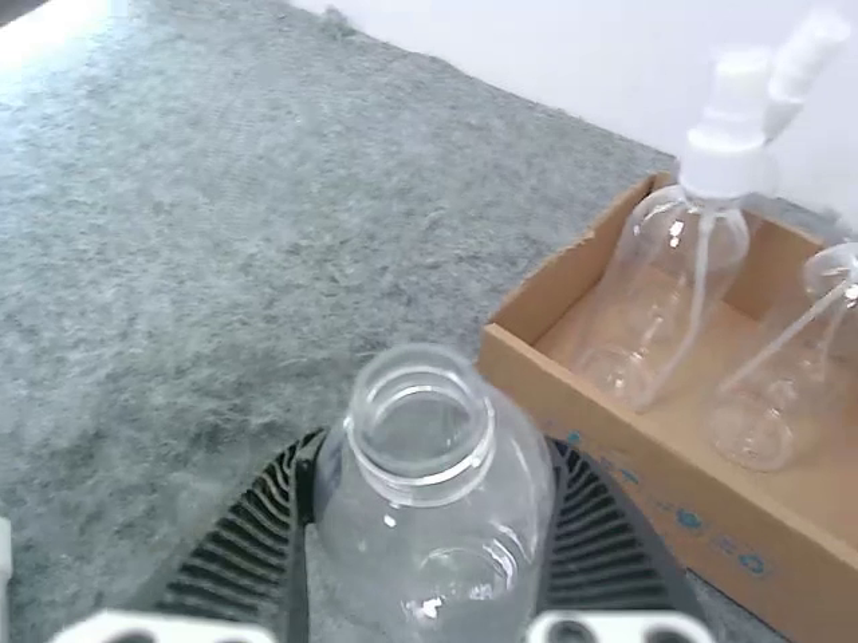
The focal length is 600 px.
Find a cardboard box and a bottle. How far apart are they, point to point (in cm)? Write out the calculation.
Cardboard box: at (770, 536), depth ≈ 18.7 cm
Bottle: at (680, 251), depth ≈ 21.4 cm
Offset across the image ≈ 9.3 cm
Depth offset = 21.4 - 18.7 = 2.7 cm
Total distance = √(offset across the image² + depth offset²) = √(9.3² + 2.7²) = 9.7 cm
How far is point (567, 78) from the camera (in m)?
0.450
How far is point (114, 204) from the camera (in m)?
0.332
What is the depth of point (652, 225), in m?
0.217
